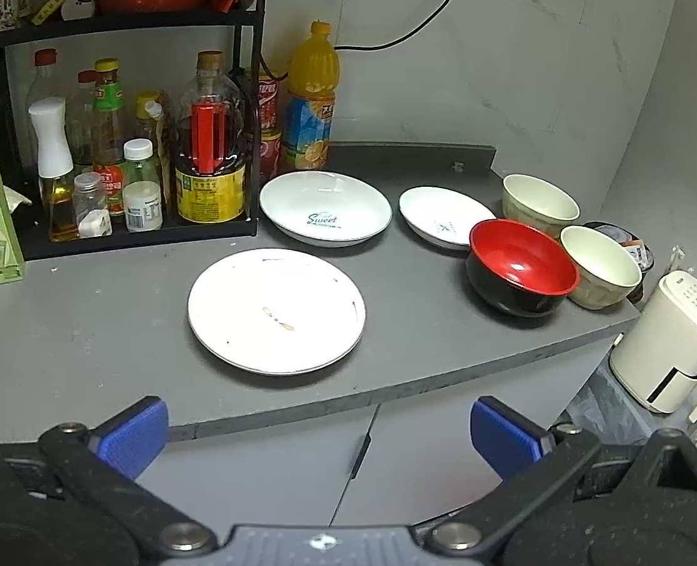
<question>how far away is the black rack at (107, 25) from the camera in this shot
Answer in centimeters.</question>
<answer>42.3</answer>
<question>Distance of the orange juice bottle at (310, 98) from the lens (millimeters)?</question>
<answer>668</answer>
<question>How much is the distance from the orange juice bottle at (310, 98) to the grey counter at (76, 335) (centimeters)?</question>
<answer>47.3</answer>
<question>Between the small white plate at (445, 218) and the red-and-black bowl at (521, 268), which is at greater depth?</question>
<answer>small white plate</answer>
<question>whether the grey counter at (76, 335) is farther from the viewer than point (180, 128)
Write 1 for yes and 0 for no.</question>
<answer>0</answer>
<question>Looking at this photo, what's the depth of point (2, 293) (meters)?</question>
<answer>0.473</answer>
